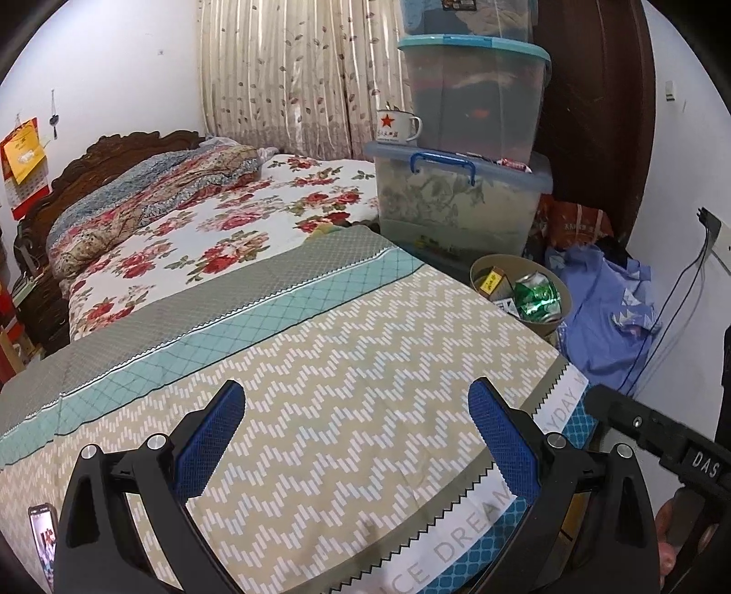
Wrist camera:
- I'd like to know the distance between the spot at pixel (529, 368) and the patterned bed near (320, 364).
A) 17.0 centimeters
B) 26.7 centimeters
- B
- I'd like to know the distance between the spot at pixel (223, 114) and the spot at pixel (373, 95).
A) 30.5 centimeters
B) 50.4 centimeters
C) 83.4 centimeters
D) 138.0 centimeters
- D
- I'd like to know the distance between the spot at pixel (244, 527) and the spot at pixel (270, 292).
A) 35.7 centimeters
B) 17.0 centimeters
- A
